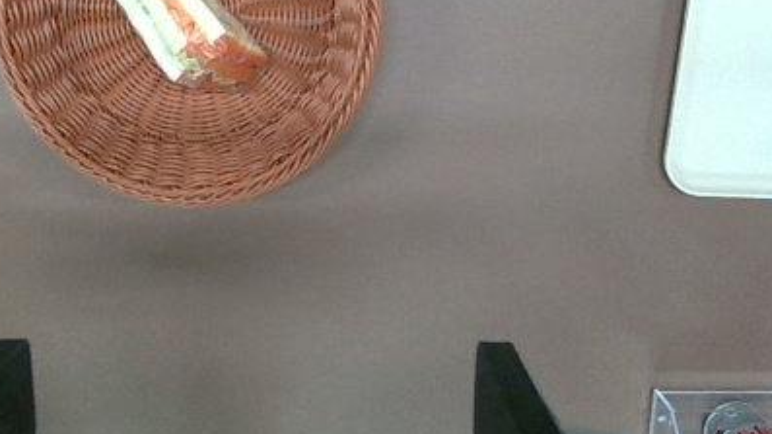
Are my fingertips within 300 millimeters of the sandwich seen at (x=179, y=6)? Write 1 for yes and 0 for no.
0
